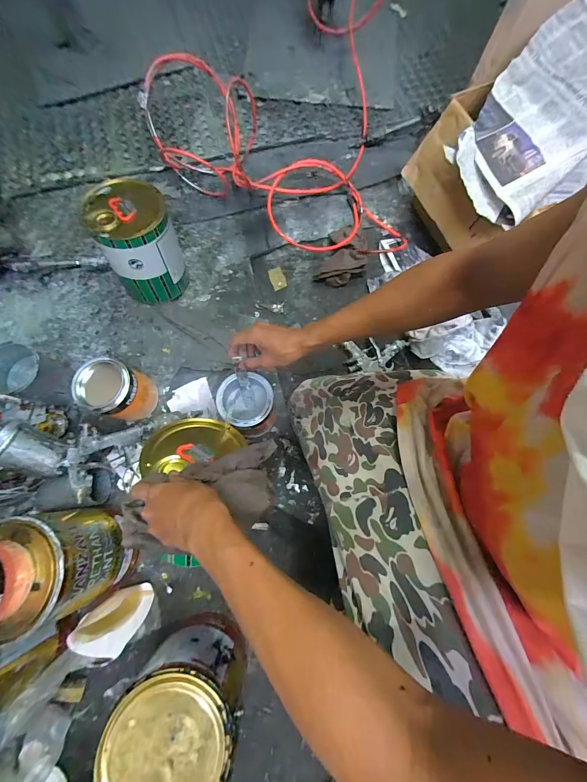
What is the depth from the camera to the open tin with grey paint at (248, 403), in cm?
67.0
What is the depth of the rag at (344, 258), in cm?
81.3
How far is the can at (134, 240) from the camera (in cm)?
72.9
